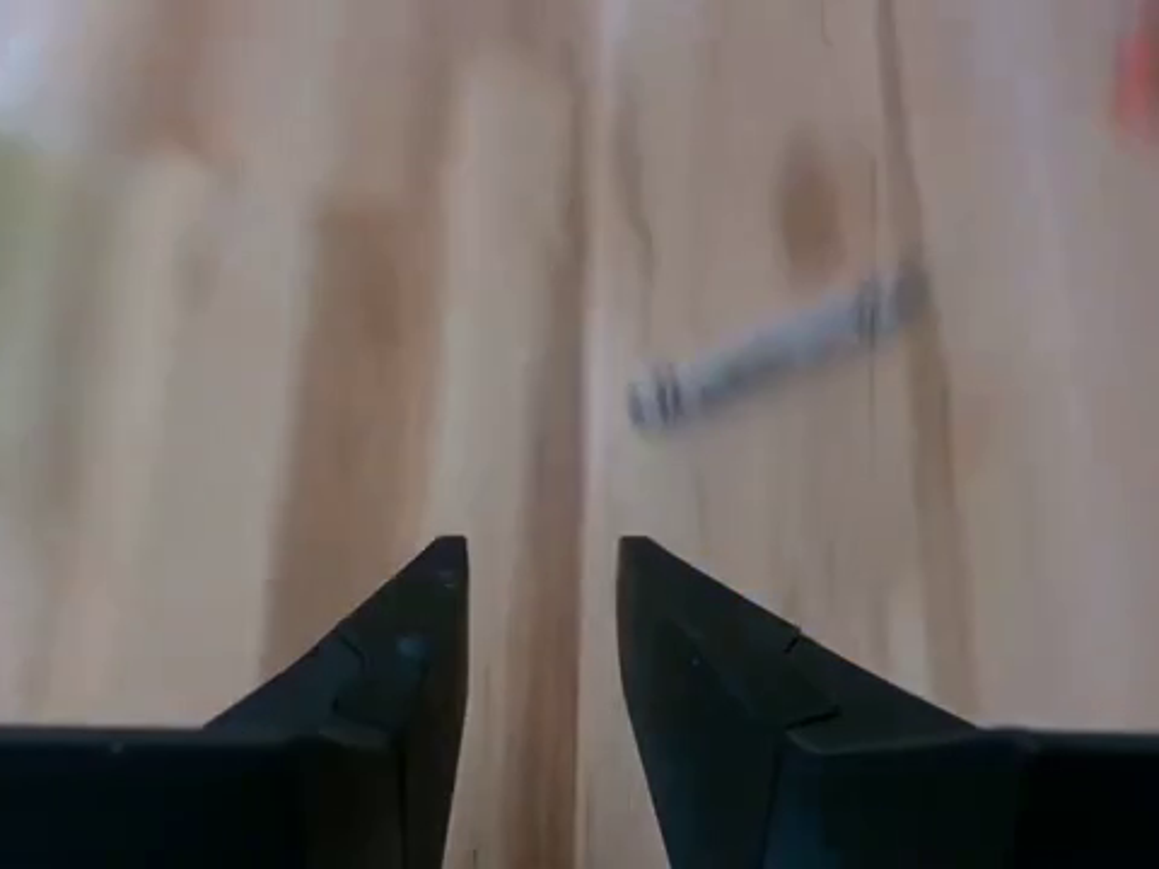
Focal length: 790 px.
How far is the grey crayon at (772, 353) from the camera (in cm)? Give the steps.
True size ≈ 9.3 cm
Edges: (632, 412), (926, 290)
Size in pixels = √((926 - 632)² + (412 - 290)²) = 318 px
Distance = focal length · true size / size in pixels = 790 · 9.3 / 318 = 23.1 cm
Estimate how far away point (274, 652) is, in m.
0.218
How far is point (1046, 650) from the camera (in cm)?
19.7
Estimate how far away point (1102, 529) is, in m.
0.203
